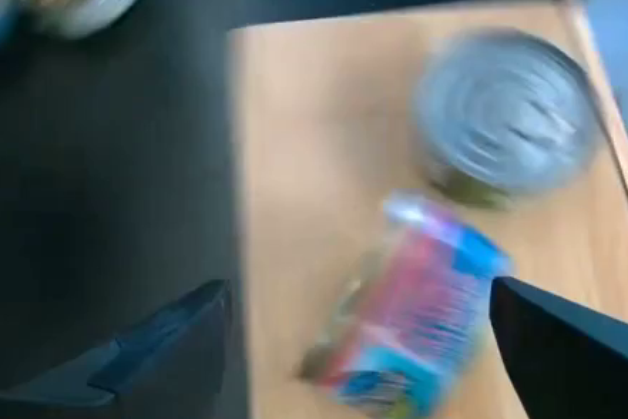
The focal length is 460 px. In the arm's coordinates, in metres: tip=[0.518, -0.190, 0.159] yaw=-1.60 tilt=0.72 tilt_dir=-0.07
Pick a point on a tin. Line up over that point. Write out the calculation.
Tin: pixel (407, 331)
Spot straight below the gripper: (335, 351)
Gap right in the image ≈ 0.017 m
Gap up in the image ≈ -0.004 m
Image right, in the arm's axes = (cos(yaw), sin(yaw)) = (cos(-1.60), sin(-1.60)) = (-0.029, -1.000)
Image up, in the arm's axes = (-sin(yaw), cos(yaw)) = (1.000, -0.029)
Move = gap right × image right + gap up × image up = 0.017 × (-0.029, -1.000) + (-0.004) × (1.000, -0.029) = (-0.004, -0.017) m
Target = tip + move = (0.518, -0.190) + (-0.004, -0.017) = (0.514, -0.207) m
Distance to move = √((-0.004)² + (-0.017)²) = 0.017 m
Lined up before moving (within 0.02 m)? 0.017 < 0.02, so yes
